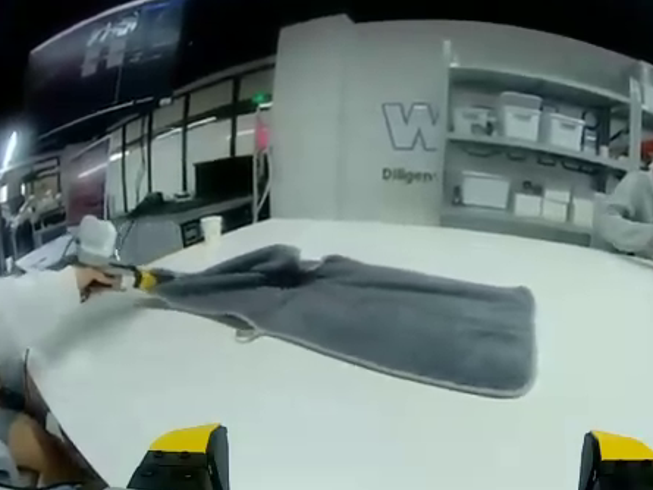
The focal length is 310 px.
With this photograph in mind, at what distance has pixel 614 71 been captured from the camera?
5.425 ft

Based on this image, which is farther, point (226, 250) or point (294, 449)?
point (226, 250)

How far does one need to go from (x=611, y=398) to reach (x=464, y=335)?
0.219 meters

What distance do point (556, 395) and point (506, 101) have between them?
2.155 meters

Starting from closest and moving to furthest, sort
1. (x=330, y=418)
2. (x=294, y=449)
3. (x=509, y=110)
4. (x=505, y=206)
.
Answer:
(x=294, y=449), (x=330, y=418), (x=509, y=110), (x=505, y=206)

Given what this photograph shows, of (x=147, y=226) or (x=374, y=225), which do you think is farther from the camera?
(x=147, y=226)

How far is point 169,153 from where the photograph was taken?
4344 mm

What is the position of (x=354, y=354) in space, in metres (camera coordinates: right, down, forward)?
(0.031, 0.130, 0.355)

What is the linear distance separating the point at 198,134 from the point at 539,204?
4.267m

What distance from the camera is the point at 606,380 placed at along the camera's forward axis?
0.773 feet

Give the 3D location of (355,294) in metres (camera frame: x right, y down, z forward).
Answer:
(0.050, 0.084, 0.528)

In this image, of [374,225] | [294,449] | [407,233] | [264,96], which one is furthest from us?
[264,96]

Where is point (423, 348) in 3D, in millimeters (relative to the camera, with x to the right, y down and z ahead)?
(118, 128, 355)

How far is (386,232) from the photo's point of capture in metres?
1.061

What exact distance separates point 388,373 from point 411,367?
2.8 cm

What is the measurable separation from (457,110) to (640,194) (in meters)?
1.510

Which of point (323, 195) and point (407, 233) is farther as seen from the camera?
point (323, 195)

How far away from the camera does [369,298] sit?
1.656ft

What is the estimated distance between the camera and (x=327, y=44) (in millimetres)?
2623

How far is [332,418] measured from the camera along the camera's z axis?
261mm

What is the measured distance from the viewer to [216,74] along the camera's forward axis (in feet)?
11.794

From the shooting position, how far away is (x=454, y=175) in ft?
8.448

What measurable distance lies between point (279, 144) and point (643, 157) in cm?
346.3
